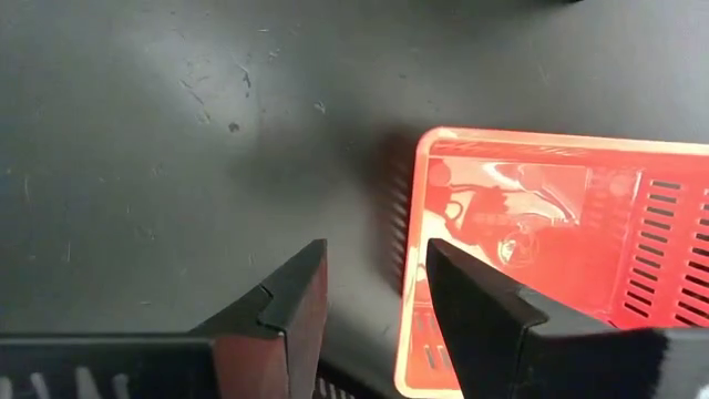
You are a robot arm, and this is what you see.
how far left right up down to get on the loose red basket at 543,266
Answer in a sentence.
For a straight-on approach to the loose red basket at 543,266, shift the end effector 9.9 cm right and 5.3 cm down.
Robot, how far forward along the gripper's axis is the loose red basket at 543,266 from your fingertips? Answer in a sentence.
The gripper's remaining advance to be level with the loose red basket at 543,266 is 8.3 cm.
